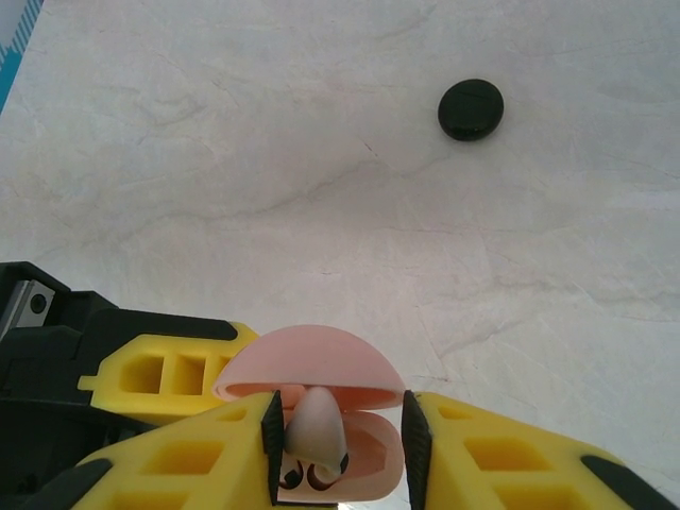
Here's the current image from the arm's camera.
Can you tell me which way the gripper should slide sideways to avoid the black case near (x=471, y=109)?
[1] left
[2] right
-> 1
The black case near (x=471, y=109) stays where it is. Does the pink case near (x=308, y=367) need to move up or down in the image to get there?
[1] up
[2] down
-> 1
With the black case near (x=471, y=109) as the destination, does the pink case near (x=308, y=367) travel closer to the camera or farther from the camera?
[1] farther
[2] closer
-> 1
